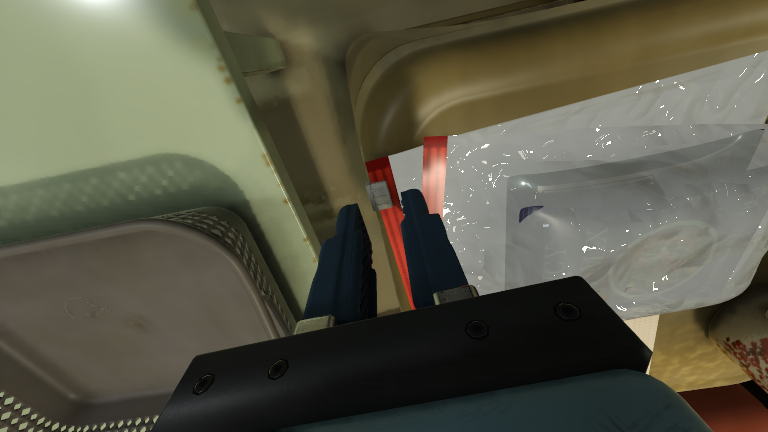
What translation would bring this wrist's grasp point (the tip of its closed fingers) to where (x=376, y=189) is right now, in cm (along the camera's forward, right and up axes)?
(0.4, -0.5, 1.7)

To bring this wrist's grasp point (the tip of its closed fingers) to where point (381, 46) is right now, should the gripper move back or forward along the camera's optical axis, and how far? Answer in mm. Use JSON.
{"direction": "forward", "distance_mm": 75}

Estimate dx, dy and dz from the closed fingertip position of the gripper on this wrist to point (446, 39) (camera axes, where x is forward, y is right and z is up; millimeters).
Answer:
(7, 35, 102)

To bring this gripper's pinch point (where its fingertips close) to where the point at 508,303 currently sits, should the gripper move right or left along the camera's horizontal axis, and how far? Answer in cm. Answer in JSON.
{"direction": "right", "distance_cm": 2.6}

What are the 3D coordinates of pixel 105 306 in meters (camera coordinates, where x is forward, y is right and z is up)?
(0.312, -0.305, -0.099)

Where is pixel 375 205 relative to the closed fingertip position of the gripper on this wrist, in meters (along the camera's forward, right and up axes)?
(0.009, -0.006, 0.008)

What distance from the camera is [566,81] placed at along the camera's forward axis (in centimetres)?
14.1

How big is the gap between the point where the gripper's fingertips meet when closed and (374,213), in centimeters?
52.5

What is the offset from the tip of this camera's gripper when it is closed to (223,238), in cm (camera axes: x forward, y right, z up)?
(5.3, -11.7, -1.4)

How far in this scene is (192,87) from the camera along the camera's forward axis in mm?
209

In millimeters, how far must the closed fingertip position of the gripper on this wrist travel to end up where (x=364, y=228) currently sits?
13

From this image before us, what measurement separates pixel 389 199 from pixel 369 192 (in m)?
0.012

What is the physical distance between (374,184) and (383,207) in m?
0.015

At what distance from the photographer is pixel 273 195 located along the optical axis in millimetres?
254

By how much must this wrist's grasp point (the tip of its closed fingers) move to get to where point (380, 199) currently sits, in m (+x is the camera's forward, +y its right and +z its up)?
(0.008, -0.003, 0.011)

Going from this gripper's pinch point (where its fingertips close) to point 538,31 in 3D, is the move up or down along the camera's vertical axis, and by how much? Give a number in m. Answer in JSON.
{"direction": "up", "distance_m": 0.090}

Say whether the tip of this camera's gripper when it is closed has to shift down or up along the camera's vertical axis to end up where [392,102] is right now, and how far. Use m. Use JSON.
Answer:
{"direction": "up", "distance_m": 0.060}

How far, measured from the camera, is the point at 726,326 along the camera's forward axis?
0.220 metres

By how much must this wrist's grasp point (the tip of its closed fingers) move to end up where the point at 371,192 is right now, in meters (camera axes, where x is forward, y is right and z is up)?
(0.005, -0.008, 0.015)
